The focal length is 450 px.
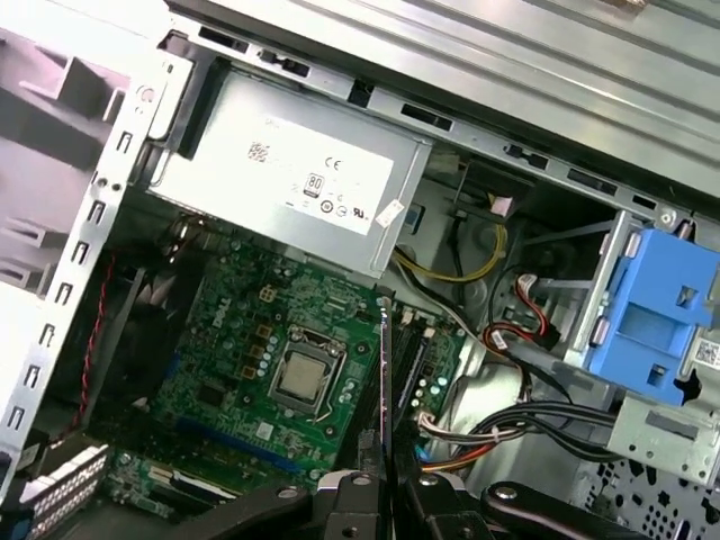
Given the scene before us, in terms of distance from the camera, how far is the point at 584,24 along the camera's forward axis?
39.5 centimetres

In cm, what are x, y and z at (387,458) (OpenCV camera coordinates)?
(0.9, 5.6, 13.6)

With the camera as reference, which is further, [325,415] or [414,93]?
[325,415]

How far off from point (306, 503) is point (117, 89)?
0.364m

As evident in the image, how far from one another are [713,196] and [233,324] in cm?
32.9

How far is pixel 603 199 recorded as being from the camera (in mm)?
229

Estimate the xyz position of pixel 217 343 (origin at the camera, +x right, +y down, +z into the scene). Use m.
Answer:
(-0.119, 0.057, 0.378)

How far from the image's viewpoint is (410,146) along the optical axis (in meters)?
0.236

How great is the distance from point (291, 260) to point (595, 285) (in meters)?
0.234

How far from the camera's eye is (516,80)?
0.735 feet

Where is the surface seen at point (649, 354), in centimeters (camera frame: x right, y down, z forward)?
(14.7, 4.0, 22.3)

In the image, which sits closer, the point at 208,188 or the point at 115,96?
the point at 208,188

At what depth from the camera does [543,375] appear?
0.311 m

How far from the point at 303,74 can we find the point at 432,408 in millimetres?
276

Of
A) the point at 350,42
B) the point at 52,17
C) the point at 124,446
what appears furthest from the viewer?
the point at 52,17

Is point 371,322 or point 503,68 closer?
point 503,68

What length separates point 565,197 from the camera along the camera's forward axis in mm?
252

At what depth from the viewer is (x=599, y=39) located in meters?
0.392

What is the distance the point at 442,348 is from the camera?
1.239 ft

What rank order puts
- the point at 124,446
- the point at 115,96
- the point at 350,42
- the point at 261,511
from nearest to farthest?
the point at 261,511 → the point at 350,42 → the point at 124,446 → the point at 115,96

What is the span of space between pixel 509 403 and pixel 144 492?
0.323m

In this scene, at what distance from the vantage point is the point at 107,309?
9.21 inches

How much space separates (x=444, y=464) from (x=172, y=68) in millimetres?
309
